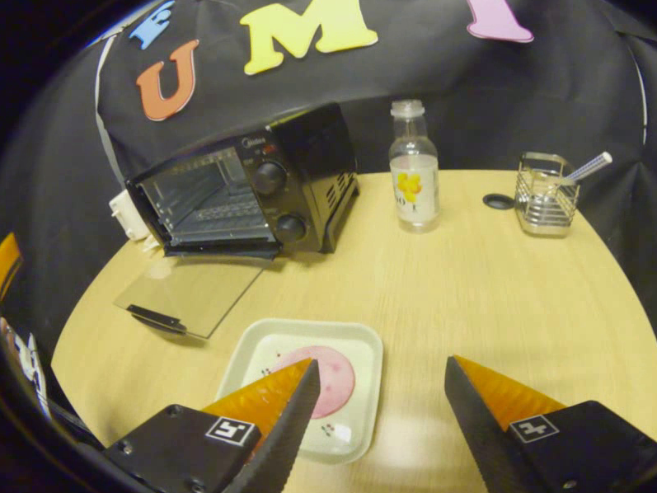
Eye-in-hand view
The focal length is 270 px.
Find the real distance, not the image one, between the round light wooden table located at (507,288) and the white square tray located at (359,370). Measure in meters. Reply in plain English. Answer: Close to 0.178 meters.
Out of point (266,444) and the white square tray located at (359,370), which one is the farther away? Reply in plain English. Answer: I'd go with the white square tray located at (359,370).
i need the depth for point (520,294)
Measure in meters. Reply in plain English. Answer: 0.212 meters from the camera.
Quick one: how much further out is point (400,224) than the round light wooden table located at (507,288)? Measure in meters. Reply in plain English. Answer: Roughly 0.137 meters farther from the camera.
Which one is closer up, point (252,254) or point (403,314)? Reply in plain English. Answer: Looks like point (403,314).
